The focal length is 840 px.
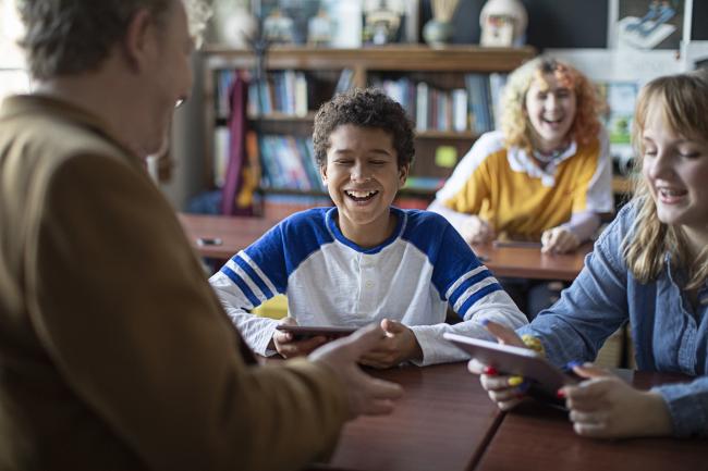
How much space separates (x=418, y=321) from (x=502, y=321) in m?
0.24

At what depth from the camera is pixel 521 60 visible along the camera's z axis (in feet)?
15.5

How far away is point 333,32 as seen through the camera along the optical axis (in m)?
5.20

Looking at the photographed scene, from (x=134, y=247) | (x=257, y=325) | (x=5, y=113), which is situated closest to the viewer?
(x=134, y=247)

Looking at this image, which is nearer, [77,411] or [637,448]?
[77,411]

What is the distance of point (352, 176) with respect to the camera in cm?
192

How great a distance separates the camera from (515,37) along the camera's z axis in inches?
190

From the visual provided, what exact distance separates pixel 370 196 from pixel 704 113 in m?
0.75

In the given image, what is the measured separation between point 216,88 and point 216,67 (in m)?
0.14

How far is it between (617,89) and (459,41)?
1.01 m

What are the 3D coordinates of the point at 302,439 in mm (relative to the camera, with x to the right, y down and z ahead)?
(-58, 228, 935)

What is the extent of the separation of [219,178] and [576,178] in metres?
2.75

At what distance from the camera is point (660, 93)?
1468 millimetres

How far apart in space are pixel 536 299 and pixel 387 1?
8.50 ft

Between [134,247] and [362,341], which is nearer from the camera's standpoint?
[134,247]

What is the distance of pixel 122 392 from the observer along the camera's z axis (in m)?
0.81

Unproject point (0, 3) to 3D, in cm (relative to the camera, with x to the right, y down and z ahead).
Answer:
(-117, -77, 277)

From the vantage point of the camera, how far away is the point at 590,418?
123cm

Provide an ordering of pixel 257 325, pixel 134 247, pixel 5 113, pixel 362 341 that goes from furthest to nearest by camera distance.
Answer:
pixel 257 325, pixel 362 341, pixel 5 113, pixel 134 247

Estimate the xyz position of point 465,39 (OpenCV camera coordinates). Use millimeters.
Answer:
(687, -1206, 5156)

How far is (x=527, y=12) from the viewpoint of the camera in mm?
4969

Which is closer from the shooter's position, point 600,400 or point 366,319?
point 600,400

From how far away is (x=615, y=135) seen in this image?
189 inches
